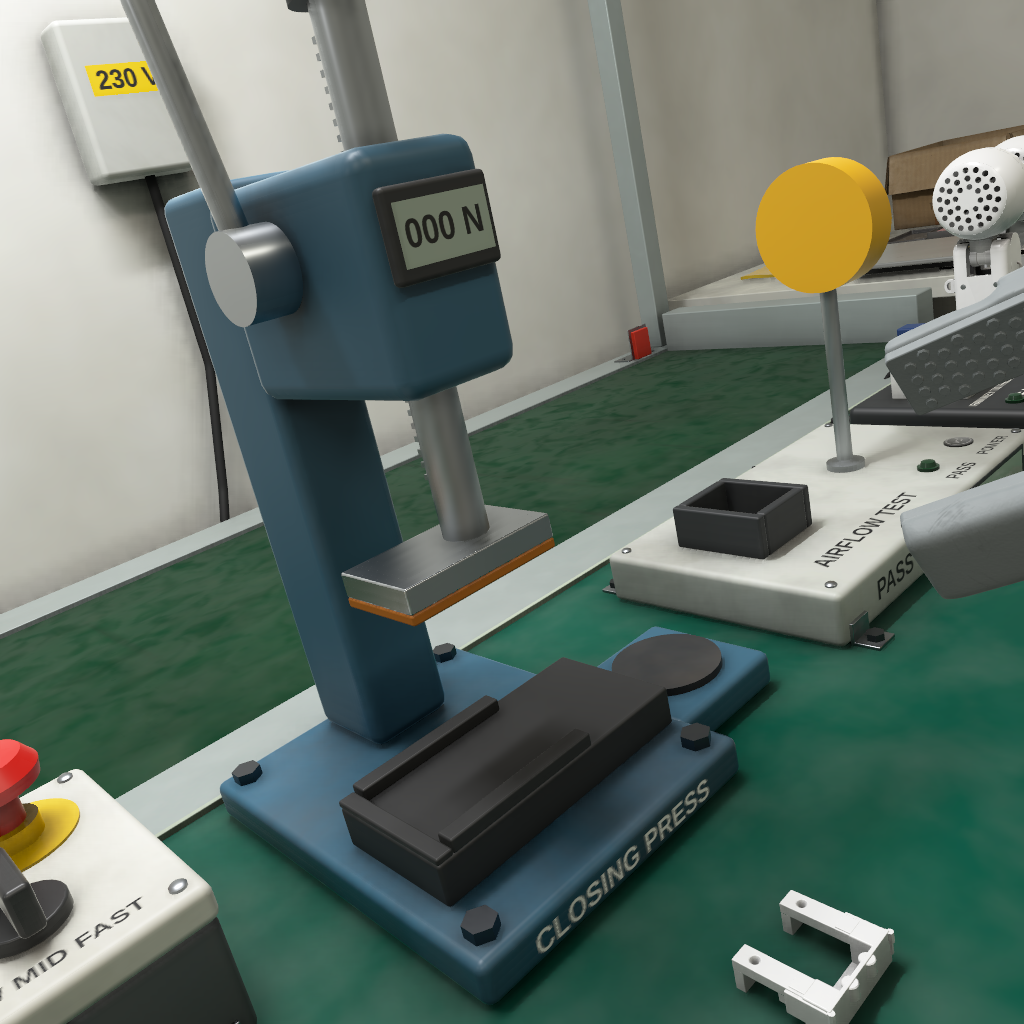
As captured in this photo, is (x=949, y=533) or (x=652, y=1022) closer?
(x=949, y=533)

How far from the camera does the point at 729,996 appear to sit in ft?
0.93

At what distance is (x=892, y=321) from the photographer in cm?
103.5

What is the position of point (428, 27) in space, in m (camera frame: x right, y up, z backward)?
(-0.097, 0.563, -1.073)

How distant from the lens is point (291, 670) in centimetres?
57.1

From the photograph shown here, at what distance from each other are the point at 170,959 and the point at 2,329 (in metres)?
0.69

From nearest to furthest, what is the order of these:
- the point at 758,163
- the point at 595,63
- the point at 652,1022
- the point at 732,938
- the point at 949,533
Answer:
1. the point at 949,533
2. the point at 652,1022
3. the point at 732,938
4. the point at 595,63
5. the point at 758,163

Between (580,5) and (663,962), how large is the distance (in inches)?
48.96

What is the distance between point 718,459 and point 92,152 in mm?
606

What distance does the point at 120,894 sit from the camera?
294mm

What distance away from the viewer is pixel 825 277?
21.96 inches

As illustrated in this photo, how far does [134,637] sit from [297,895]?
0.37 metres

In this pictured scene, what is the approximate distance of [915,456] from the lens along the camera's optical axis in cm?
59.9

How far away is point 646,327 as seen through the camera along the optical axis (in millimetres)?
1246

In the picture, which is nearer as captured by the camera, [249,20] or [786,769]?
[786,769]

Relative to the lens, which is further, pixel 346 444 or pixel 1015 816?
pixel 346 444

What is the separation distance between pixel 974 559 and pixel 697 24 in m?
1.44

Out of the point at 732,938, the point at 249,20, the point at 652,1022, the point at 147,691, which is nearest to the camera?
the point at 652,1022

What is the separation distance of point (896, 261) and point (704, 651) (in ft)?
2.88

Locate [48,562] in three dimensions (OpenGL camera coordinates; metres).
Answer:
(-0.426, -0.046, -0.850)

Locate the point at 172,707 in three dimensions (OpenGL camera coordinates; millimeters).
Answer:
(-205, -118, -557)

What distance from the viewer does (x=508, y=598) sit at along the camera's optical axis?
0.59m

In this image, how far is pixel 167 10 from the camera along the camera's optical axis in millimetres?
874
